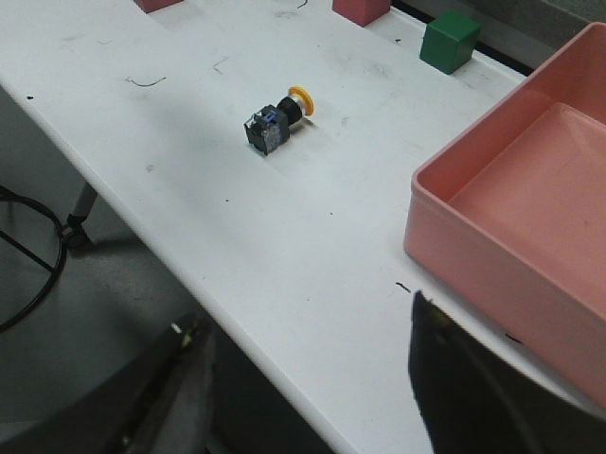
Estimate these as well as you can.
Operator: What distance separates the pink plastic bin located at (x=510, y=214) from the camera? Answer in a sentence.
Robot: The pink plastic bin located at (x=510, y=214) sits about 45.9 cm away.
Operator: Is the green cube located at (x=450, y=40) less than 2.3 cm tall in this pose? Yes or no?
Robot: No
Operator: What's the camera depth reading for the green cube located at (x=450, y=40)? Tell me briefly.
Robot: Close to 55.7 cm.
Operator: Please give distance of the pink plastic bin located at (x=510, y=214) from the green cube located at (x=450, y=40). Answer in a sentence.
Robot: I get 23.1 cm.
